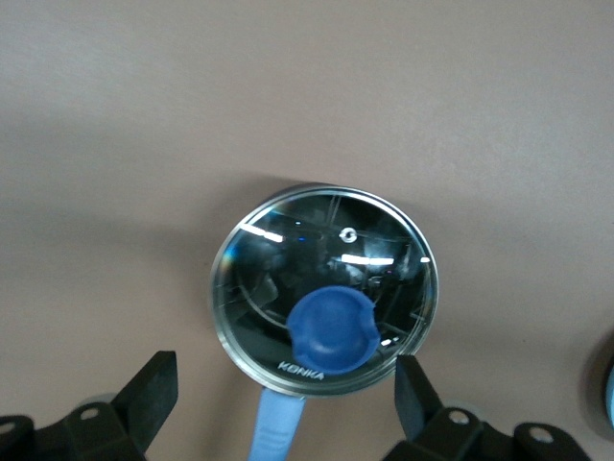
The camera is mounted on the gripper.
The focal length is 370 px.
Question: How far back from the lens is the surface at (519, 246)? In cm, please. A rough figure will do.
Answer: Roughly 37 centimetres.

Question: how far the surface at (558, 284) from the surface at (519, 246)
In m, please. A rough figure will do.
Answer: About 0.07 metres, straight-line.

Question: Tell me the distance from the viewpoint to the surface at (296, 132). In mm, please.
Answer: Close to 331 millimetres.

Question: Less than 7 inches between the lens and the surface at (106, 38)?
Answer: nope

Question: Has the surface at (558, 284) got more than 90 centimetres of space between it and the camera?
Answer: nope

